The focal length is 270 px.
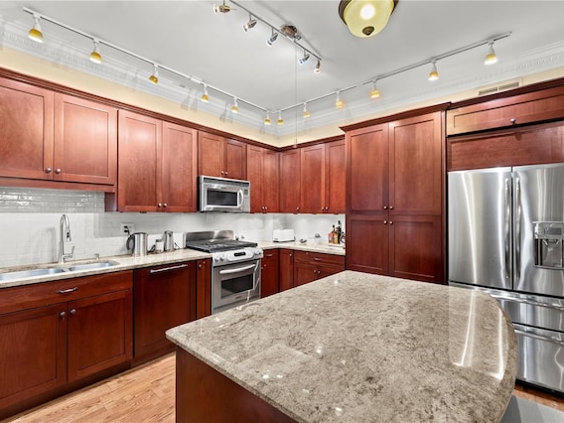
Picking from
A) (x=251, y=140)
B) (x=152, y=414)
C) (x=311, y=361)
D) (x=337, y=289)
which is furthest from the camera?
(x=251, y=140)

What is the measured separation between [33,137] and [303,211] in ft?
10.2

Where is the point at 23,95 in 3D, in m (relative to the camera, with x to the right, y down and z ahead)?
(-2.05, -0.91, 2.17)

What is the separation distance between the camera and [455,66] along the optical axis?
2.89m

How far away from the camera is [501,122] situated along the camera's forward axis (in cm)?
245

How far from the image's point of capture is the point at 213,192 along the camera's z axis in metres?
3.48

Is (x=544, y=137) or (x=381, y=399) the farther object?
(x=544, y=137)

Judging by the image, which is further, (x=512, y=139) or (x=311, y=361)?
(x=512, y=139)

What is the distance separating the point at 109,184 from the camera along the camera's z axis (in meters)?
2.63

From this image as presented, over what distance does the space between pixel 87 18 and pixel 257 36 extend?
1.36 meters

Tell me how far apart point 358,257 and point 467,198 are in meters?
1.25

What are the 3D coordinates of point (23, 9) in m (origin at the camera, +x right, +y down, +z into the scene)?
(-1.98, -1.54, 2.10)

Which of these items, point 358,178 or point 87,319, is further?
point 358,178

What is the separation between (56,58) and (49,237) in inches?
66.1

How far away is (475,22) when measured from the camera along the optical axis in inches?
87.4

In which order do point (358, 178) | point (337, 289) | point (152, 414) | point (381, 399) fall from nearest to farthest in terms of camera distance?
point (381, 399) < point (337, 289) < point (152, 414) < point (358, 178)

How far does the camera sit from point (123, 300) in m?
2.40

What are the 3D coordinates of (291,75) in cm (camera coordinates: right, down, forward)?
(11, -154, 311)

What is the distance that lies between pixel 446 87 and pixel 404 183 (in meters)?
1.34

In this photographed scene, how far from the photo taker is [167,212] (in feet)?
11.0

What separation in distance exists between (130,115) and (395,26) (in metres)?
2.60

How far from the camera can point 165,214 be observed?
3.36 metres

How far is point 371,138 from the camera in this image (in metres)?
3.14
